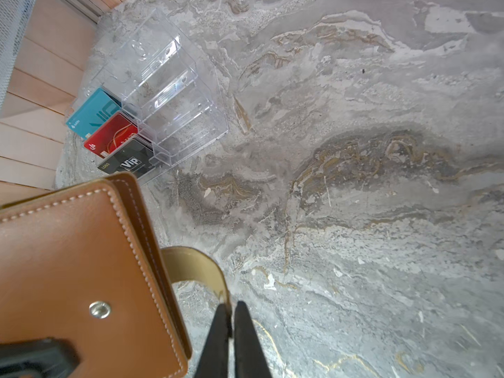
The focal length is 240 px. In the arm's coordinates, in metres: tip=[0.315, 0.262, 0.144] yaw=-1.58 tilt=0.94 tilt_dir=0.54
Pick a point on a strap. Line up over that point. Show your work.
Strap: pixel (198, 264)
Spot straight below the gripper: (316, 285)
Offset right in the picture ≈ -0.027 m
Offset up in the picture ≈ 0.018 m
Picture right, in the arm's axes = (cos(yaw), sin(yaw)) = (cos(-1.58), sin(-1.58)) = (-0.009, -1.000)
Picture up, in the arm's axes = (-sin(yaw), cos(yaw)) = (1.000, -0.009)
Move = offset right × picture right + offset up × picture up = -0.027 × (-0.009, -1.000) + 0.018 × (1.000, -0.009) = (0.018, 0.027) m
Target = tip + move = (0.315, 0.262) + (0.018, 0.027) = (0.333, 0.289) m
Length of the move = √(0.018² + 0.027²) = 0.032 m
Lined up to begin with (within 0.02 m)? 0.032 ≥ 0.02, so no
